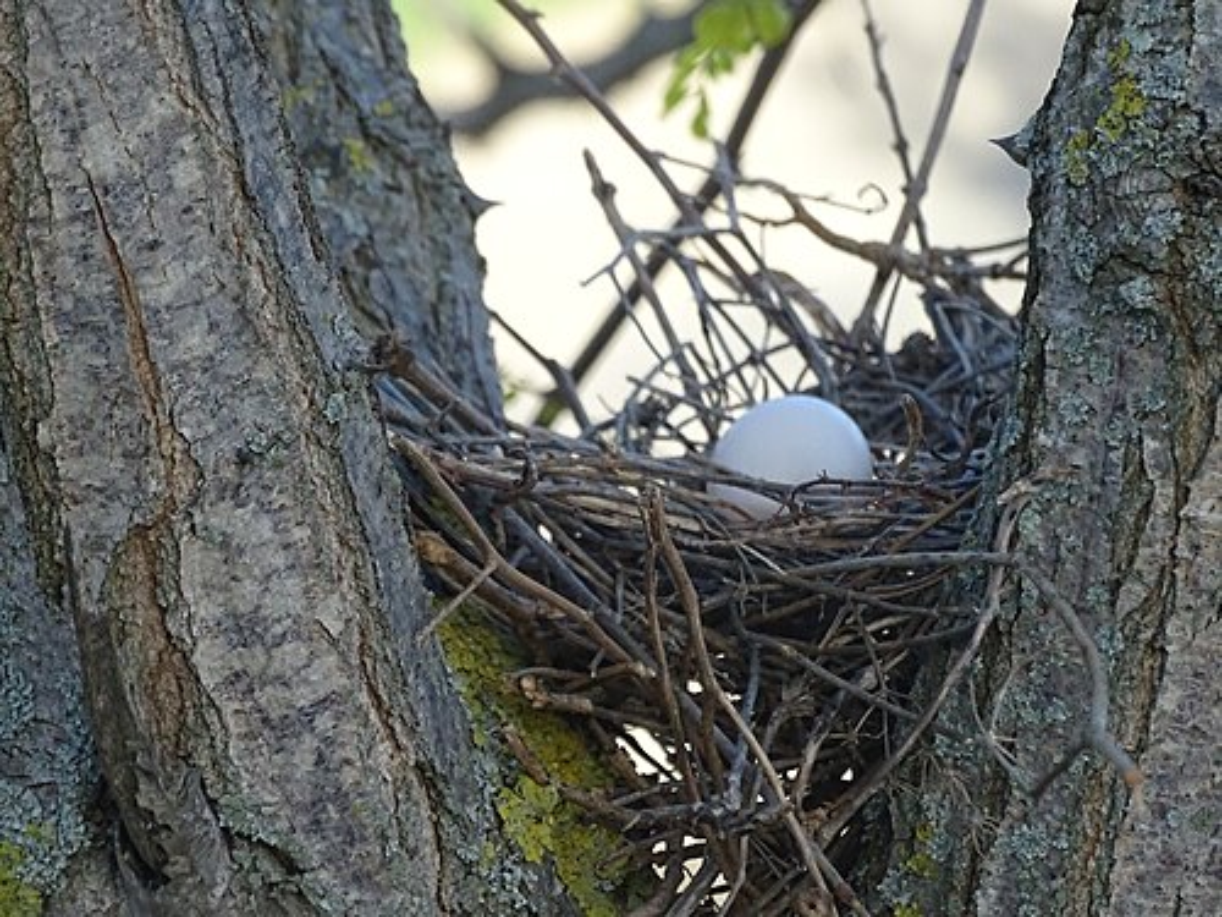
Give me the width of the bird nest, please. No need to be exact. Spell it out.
One hundred twenty-five millimetres.

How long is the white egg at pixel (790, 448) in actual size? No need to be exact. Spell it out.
Twenty-nine millimetres.

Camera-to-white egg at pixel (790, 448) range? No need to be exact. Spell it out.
Six hundred forty-six millimetres.

